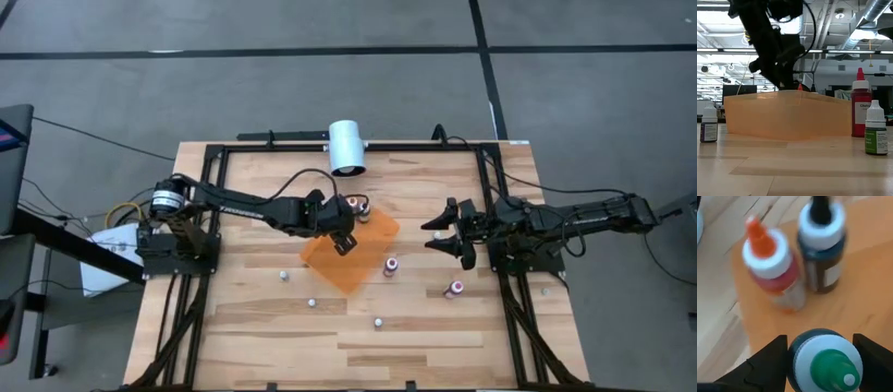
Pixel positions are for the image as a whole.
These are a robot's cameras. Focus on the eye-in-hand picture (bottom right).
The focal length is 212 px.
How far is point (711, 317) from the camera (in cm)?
22.4
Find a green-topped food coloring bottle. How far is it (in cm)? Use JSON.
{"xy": [825, 370], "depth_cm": 7.7}
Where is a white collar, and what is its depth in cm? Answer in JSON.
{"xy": [801, 378], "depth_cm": 8.4}
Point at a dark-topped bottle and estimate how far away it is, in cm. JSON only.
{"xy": [820, 244], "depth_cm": 12.8}
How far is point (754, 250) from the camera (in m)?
0.12
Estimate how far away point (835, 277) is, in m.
0.18
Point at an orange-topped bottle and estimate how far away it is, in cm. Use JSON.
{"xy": [770, 263], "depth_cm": 12.1}
